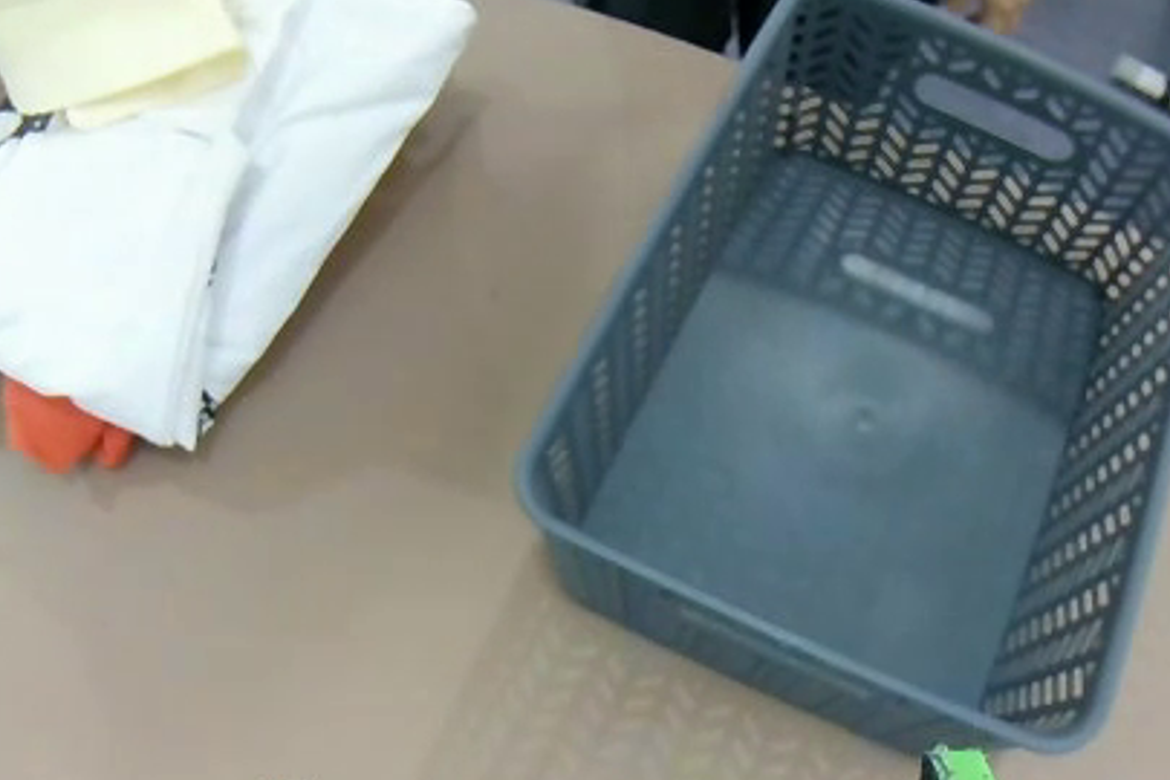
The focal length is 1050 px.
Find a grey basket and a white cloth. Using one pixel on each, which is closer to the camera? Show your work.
Grey basket: at (853, 455), depth ≈ 49.9 cm
White cloth: at (122, 264), depth ≈ 40.2 cm
Compare the depths: 40.2 < 49.9
Closer: white cloth
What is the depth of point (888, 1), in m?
0.442
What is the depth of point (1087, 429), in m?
0.482
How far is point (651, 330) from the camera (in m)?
0.450
